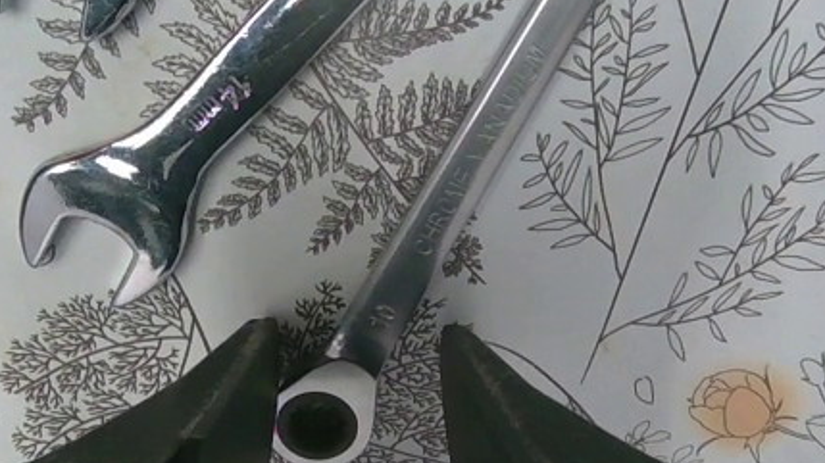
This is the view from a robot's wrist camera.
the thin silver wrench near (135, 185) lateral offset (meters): left: 0.040
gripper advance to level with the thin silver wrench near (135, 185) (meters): 0.013
